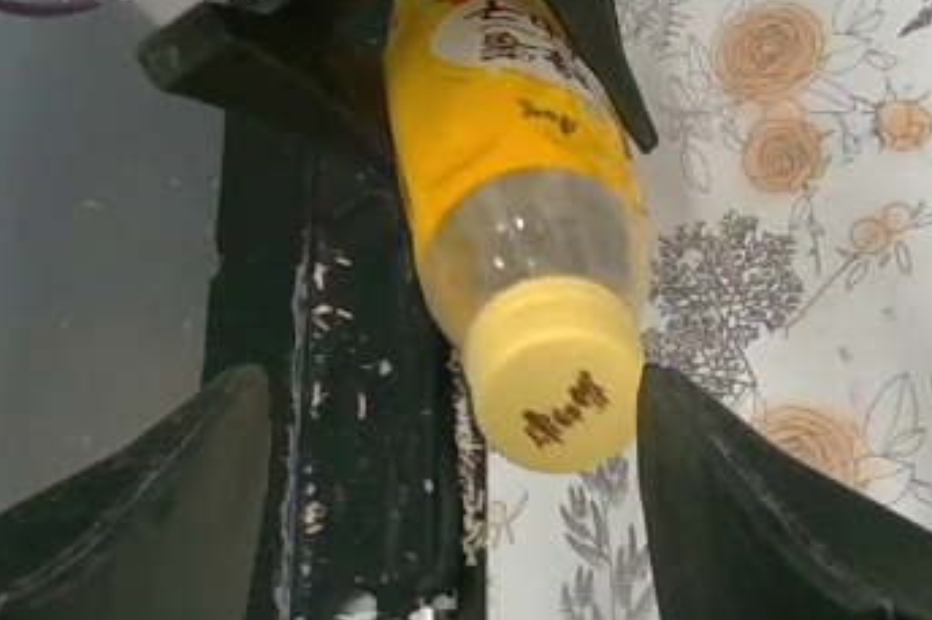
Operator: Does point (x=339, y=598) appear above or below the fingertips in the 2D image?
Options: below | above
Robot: below
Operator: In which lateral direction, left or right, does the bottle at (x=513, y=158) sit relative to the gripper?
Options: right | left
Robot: right
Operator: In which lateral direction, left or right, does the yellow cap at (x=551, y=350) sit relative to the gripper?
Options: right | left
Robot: right
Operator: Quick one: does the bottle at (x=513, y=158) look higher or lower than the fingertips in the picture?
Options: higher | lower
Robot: higher
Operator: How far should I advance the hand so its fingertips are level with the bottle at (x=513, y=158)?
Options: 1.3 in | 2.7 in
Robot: 2.7 in
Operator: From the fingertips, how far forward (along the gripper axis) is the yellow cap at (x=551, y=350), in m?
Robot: 0.017 m.
